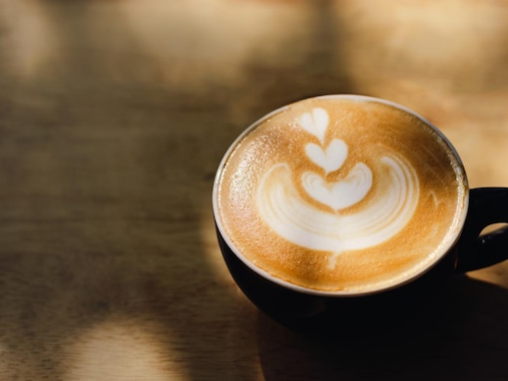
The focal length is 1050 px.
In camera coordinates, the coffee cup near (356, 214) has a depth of 40 cm.
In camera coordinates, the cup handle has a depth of 41 cm.
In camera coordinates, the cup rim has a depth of 37 cm.
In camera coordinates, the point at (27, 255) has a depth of 46 cm.
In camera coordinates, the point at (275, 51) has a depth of 54 cm.
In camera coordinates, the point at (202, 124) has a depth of 51 cm.
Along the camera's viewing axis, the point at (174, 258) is 46 cm out.
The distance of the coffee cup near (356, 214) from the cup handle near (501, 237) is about 6 cm.
